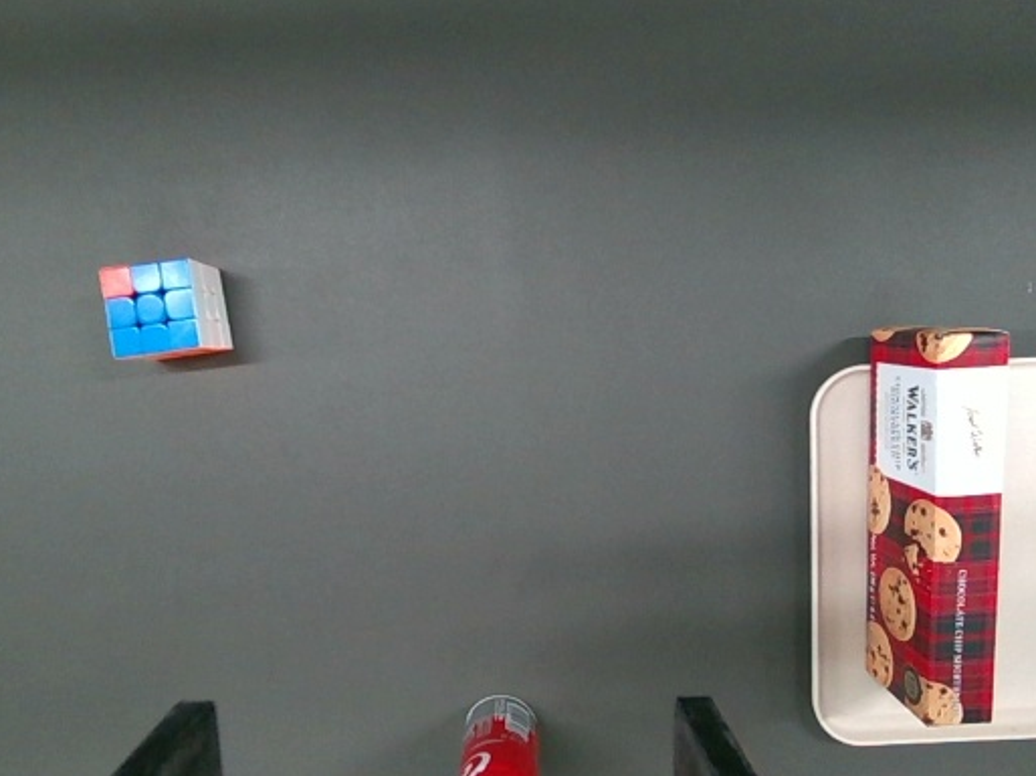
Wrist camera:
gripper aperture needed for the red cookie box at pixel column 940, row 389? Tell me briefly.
Somewhere near 8.3 cm.

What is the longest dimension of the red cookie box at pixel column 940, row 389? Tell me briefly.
close to 23.6 cm

